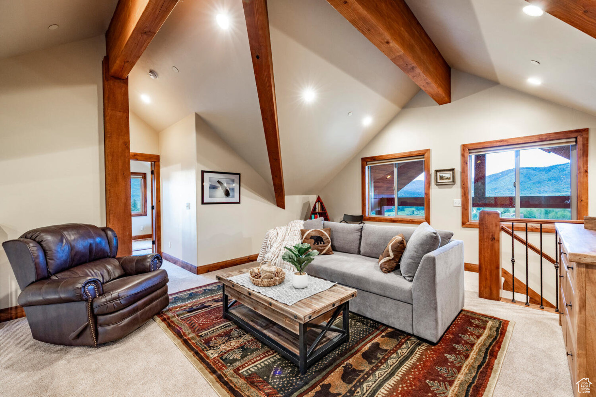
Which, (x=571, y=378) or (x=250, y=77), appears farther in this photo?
(x=250, y=77)

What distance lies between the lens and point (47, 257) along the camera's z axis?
230 centimetres

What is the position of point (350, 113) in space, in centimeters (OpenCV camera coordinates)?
(85, -139, 419)

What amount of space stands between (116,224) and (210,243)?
140 cm

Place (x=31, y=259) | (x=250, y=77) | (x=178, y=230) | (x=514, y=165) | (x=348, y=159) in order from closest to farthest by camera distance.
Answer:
(x=31, y=259) < (x=250, y=77) < (x=514, y=165) < (x=178, y=230) < (x=348, y=159)

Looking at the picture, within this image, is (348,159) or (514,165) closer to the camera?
(514,165)

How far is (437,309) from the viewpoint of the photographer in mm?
2088

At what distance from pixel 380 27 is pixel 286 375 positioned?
9.46 feet

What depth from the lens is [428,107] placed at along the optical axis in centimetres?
457

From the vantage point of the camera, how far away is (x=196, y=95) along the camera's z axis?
12.4 ft

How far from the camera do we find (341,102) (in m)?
3.90

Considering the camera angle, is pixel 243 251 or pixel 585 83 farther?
pixel 243 251

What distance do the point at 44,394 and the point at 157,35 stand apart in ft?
11.4

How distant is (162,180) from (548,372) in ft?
19.0

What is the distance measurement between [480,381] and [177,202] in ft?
15.3

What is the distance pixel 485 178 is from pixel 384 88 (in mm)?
2152

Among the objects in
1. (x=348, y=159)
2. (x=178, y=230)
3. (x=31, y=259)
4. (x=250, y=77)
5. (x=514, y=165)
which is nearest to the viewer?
(x=31, y=259)

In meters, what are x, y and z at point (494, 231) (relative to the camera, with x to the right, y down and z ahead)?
(2.23, 0.37, 2.93)

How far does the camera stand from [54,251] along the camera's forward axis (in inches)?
92.4

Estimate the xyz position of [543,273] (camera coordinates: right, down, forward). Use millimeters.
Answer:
(3388, 1041, 3564)

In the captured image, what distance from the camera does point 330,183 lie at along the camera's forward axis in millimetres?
6004

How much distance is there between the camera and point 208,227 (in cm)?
429

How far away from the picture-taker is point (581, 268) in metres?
1.28
